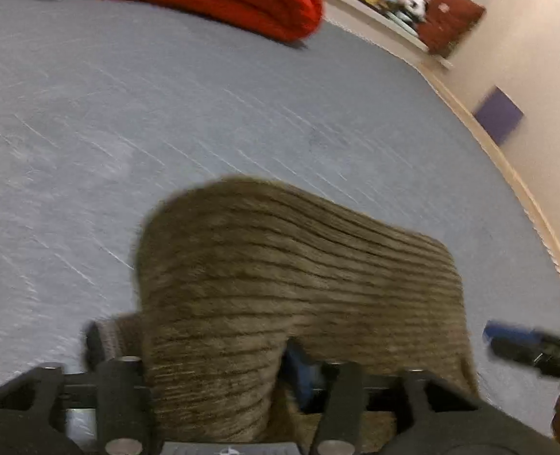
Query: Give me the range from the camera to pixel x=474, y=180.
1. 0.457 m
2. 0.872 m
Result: 2. 0.872 m
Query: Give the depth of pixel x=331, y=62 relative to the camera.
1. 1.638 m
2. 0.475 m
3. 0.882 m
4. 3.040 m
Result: 3. 0.882 m
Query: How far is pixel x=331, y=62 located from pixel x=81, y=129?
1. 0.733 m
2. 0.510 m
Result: 1. 0.733 m
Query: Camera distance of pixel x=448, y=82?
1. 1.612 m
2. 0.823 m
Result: 1. 1.612 m
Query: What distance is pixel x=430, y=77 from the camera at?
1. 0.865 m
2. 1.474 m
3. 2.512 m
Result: 2. 1.474 m
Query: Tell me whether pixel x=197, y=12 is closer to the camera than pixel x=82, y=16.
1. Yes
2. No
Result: 2. No
